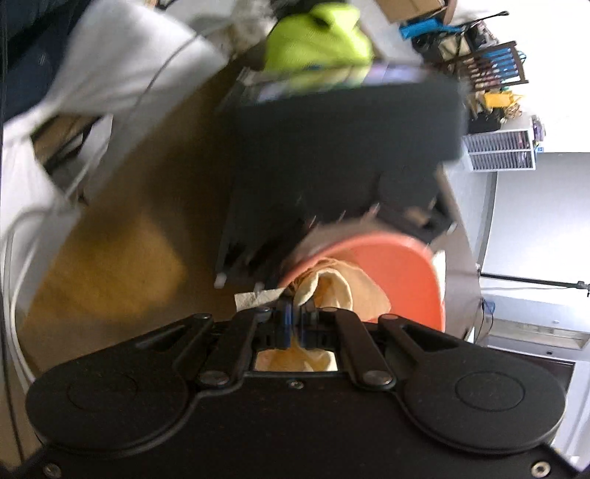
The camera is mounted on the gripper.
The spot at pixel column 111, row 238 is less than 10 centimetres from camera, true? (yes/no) no
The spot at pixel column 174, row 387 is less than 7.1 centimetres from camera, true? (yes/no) yes
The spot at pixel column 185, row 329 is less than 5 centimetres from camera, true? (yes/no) no
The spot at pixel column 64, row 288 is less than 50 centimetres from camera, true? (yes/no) yes
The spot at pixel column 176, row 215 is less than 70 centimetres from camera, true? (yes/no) yes
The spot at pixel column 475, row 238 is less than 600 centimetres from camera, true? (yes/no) yes
